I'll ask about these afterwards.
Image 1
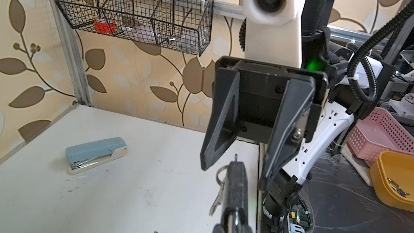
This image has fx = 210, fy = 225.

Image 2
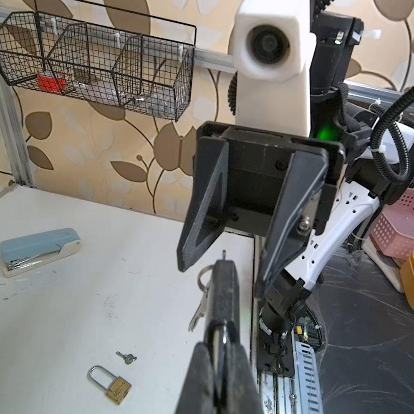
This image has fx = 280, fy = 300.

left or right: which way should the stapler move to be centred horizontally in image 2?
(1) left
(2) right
2

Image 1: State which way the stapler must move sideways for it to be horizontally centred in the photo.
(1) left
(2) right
2

